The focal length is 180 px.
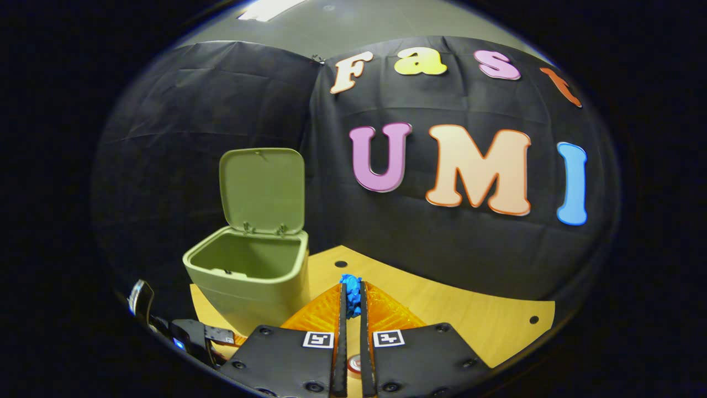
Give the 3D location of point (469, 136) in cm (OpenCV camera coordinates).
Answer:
(37.5, -25.1, 43.8)

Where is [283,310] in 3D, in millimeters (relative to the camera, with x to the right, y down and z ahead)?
(-101, 171, 189)

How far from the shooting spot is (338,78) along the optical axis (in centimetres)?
76.6

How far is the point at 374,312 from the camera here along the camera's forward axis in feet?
0.28

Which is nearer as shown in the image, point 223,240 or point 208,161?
point 223,240

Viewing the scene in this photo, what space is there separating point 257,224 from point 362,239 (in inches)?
22.01

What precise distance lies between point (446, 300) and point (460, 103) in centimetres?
78.8

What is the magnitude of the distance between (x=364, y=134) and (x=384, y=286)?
71.9cm

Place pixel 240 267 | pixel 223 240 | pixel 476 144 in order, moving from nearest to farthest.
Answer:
pixel 223 240, pixel 240 267, pixel 476 144

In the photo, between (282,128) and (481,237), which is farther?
(282,128)

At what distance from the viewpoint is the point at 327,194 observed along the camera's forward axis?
957 millimetres

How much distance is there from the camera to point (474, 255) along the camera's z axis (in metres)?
0.47

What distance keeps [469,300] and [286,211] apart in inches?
26.79

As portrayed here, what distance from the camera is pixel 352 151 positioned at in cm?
79.6

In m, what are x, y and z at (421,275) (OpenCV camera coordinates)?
(0.278, 0.334, 0.627)

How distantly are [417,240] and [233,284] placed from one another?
616 mm

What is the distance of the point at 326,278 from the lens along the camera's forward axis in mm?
618

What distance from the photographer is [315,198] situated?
103.4 centimetres

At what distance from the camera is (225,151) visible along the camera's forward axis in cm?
62.1

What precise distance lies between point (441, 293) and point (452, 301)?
0.06m

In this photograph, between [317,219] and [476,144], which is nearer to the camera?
[476,144]

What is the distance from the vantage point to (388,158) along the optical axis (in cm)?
66.3

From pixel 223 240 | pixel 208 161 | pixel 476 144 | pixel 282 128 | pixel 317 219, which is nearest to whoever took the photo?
pixel 223 240
